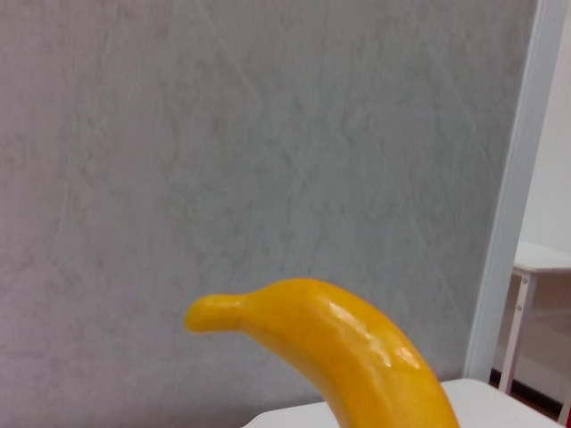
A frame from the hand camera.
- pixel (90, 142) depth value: 20.1in
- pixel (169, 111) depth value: 21.3in
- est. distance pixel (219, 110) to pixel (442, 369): 20.8in
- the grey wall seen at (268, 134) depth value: 23.6in
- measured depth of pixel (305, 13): 23.2in
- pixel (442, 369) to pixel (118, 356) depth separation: 10.1in
